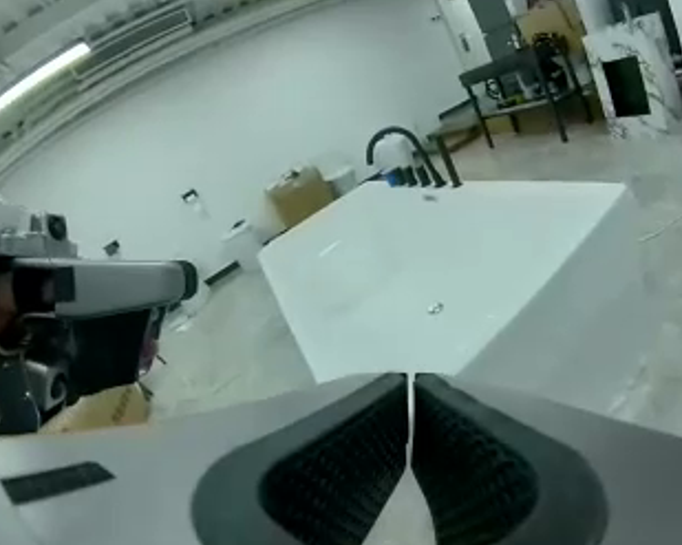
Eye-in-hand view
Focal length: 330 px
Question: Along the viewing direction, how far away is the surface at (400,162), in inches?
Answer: About 155.9 in.

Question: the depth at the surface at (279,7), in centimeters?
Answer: About 332.2 cm.

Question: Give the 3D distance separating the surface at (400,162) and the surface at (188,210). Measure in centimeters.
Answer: About 271.3 cm.

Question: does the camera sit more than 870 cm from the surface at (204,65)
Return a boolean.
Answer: False

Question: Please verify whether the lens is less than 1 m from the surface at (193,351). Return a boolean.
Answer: False

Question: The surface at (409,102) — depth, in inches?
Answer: About 171.0 in.

